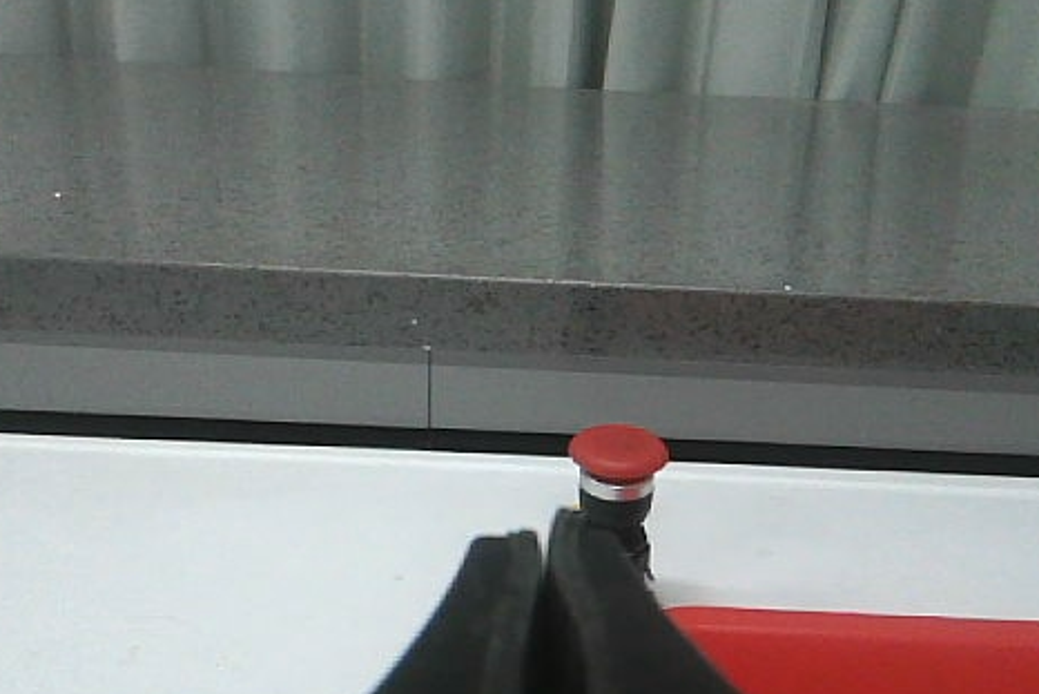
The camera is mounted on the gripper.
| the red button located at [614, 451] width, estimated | 1.5 in. |
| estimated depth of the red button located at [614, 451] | 16.3 in. |
